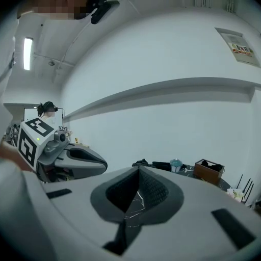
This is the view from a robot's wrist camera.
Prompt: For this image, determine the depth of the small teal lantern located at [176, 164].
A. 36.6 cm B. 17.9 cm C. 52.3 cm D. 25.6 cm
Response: A

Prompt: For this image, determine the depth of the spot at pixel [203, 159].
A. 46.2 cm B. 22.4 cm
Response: A

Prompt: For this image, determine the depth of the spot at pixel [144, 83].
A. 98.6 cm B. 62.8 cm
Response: B

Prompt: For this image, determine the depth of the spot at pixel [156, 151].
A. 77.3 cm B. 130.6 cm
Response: A

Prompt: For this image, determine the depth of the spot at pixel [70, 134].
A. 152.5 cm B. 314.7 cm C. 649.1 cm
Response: A

